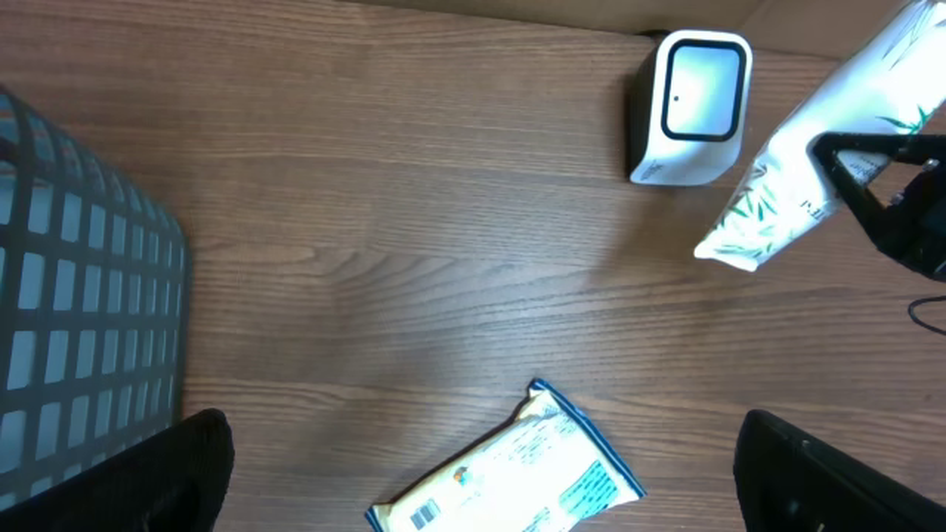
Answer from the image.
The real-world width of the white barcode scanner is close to 0.10 meters.
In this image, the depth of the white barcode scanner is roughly 0.42 meters.
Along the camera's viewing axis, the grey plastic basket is 0.27 meters out.
